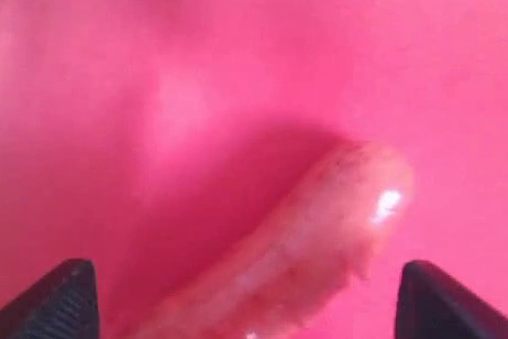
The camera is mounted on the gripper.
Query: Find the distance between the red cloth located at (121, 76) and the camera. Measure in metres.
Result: 0.15 m.
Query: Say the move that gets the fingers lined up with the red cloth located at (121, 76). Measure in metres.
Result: Left 0.04 m and up 0.04 m.
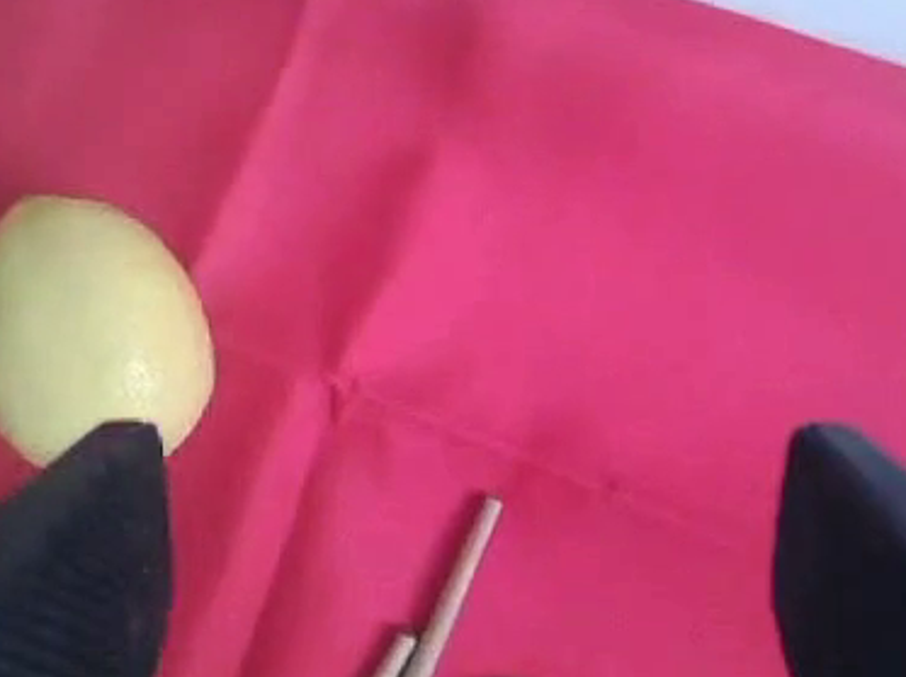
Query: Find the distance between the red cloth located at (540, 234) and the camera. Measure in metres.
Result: 0.32 m.
